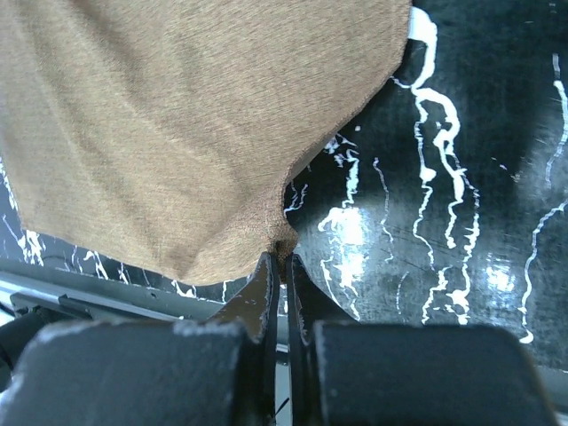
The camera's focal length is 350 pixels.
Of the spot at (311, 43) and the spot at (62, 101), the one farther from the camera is the spot at (62, 101).
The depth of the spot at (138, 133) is 27.3 cm.
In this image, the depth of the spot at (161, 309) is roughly 33.5 cm.
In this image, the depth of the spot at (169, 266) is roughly 30.2 cm.
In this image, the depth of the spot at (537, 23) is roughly 13.8 cm.
